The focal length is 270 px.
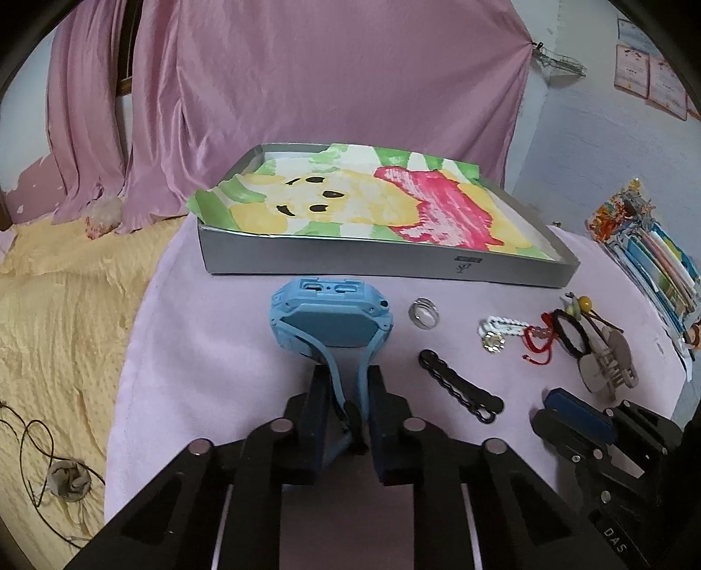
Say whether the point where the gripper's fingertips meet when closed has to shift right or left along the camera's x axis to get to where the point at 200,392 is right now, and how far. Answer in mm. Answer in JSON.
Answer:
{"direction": "left", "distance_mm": 68}

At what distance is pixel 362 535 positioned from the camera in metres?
0.077

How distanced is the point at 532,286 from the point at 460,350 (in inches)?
5.20

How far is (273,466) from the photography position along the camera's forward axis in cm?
6.1

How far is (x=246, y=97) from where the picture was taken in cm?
62.9

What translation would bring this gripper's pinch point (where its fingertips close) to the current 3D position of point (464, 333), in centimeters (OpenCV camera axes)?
(7.5, -1.7, 2.9)

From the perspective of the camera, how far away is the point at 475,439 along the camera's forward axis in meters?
0.111

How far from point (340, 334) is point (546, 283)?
0.213 meters

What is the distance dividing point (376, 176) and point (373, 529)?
352 millimetres

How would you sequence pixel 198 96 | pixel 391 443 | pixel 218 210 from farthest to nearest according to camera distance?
pixel 198 96 → pixel 218 210 → pixel 391 443

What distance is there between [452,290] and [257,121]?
0.857 metres

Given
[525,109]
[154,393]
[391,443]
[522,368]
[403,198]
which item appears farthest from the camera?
[525,109]

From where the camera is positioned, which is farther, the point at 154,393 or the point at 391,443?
the point at 154,393

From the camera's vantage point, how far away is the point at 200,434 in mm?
94

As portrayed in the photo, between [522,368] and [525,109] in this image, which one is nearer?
[522,368]

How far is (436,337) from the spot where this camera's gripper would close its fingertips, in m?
0.061

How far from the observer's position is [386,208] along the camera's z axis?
261 millimetres

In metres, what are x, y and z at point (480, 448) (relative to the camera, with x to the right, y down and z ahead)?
(0.041, 0.044, 0.067)

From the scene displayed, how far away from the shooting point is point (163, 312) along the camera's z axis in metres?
0.135

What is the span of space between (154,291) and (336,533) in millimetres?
171

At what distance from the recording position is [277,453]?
0.219 feet

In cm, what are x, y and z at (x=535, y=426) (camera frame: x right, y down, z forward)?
(10.7, 6.9, 11.4)

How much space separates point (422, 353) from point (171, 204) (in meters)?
0.755

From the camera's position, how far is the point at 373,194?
28.1 centimetres

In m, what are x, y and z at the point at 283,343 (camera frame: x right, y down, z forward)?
(-0.029, 0.018, 0.122)

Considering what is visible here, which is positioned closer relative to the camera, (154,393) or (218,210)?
(154,393)

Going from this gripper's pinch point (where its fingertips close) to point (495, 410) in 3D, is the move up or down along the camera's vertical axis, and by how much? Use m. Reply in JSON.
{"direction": "down", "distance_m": 0.020}
